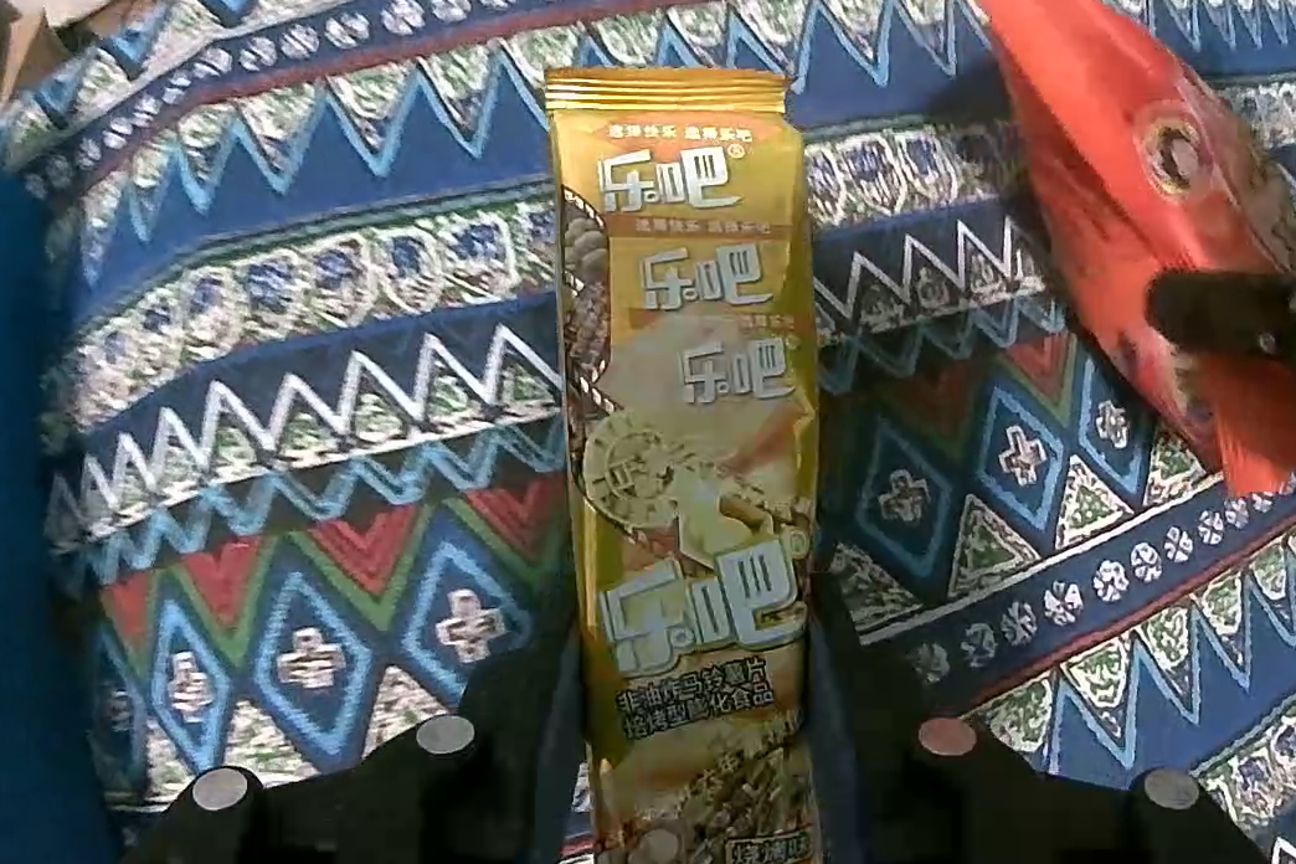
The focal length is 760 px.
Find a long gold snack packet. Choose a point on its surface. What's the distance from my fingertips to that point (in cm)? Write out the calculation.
Where the fingertips would meet: at (688, 592), depth: about 13.1 cm
Long gold snack packet: at (683, 232), depth: about 10.5 cm
Ahead = object depth - fingertip depth = 10.5 - 13.1 = -2.6 cm
Right of the fingertips: about -0.1 cm
Down from the fingertips: about -5.7 cm
Distance = sqrt(ahead^2 + right^2 + down^2) = sqrt((-2.6)^2 + (-0.1)^2 + (-5.7)^2) = 6.3 cm
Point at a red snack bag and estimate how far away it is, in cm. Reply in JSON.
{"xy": [1104, 154], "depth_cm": 14.7}
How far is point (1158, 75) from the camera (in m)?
0.137
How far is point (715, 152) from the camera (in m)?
0.107
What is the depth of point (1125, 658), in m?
0.168
